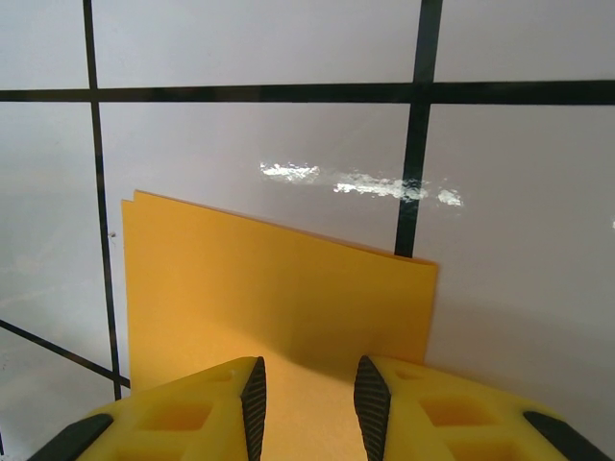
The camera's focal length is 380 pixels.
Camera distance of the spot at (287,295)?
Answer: 9.8 cm
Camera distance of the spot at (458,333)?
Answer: 8.0 cm
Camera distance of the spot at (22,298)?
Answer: 16.2 cm
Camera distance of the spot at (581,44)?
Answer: 6.2 cm
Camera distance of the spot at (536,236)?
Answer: 7.0 cm
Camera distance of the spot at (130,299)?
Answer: 12.8 cm
